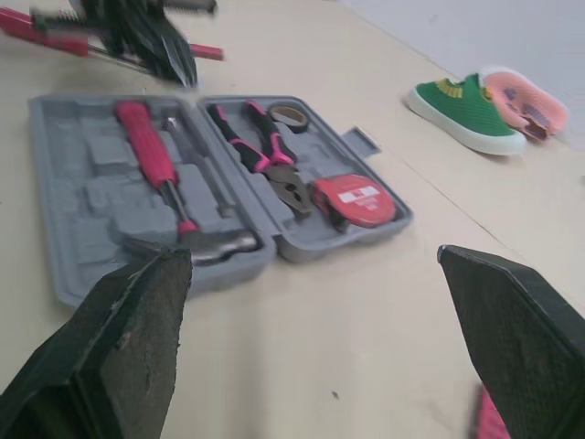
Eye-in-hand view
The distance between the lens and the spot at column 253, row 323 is 20 centimetres.
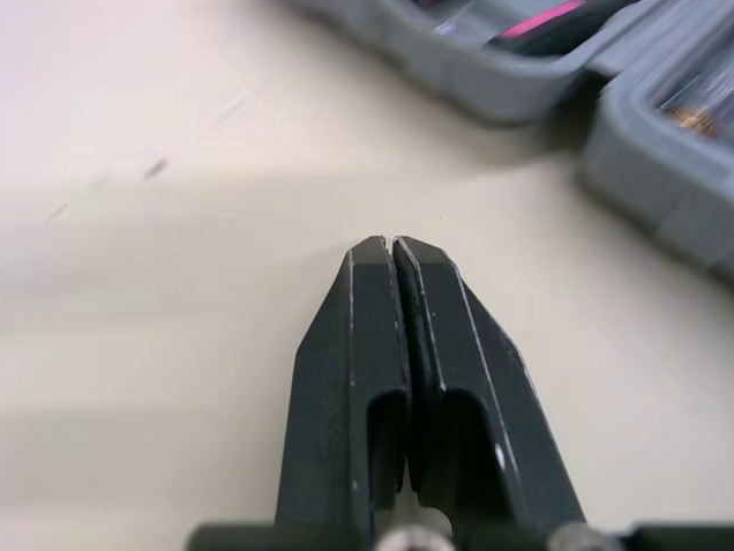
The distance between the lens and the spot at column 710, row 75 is 11 centimetres.
